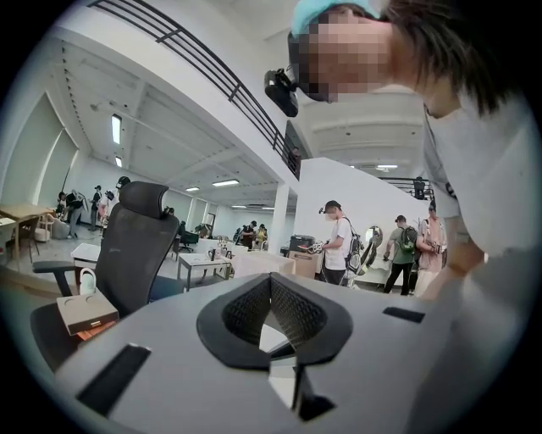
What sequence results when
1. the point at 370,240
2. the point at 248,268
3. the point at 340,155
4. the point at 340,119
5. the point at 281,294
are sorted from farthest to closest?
1. the point at 340,155
2. the point at 340,119
3. the point at 370,240
4. the point at 248,268
5. the point at 281,294

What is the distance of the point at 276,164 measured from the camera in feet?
8.950

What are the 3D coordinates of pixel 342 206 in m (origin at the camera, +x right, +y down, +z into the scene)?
(1.923, -0.220, 3.121)

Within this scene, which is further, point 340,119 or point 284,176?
point 340,119

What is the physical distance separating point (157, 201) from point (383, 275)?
4360mm

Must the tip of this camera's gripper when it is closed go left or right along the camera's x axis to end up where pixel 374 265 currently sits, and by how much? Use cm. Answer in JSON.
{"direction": "right", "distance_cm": 249.2}

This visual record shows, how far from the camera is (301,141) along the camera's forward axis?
14.329 ft

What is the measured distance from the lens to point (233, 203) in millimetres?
5656

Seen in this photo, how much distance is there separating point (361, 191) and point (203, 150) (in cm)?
401.8

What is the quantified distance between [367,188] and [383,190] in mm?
414

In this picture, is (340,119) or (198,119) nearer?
(198,119)

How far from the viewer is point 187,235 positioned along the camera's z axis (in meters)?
4.199

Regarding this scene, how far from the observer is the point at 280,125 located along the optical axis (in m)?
3.291

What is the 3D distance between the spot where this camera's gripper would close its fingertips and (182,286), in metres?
1.173

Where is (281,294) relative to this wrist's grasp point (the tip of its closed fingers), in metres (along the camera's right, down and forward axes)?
(0.001, 0.006, -0.024)

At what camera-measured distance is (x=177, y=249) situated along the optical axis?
3093 mm

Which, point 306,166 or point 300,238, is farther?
point 306,166

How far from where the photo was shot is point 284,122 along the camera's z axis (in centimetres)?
345.2

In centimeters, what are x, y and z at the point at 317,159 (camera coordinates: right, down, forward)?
(152.0, -177.4, 380.2)

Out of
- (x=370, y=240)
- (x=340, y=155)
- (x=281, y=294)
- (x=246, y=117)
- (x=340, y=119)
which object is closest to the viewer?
(x=281, y=294)

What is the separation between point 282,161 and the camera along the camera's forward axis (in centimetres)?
295.0

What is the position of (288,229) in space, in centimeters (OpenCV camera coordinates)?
(67.5, 53.9, 465.2)

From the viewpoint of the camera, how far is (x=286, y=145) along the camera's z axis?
367.6 centimetres

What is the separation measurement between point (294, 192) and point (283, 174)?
2.846ft

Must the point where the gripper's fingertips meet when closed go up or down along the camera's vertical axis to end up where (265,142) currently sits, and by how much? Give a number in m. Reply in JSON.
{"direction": "up", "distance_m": 1.474}

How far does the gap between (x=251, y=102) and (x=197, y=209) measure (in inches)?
177.97

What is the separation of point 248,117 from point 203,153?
4.267 ft
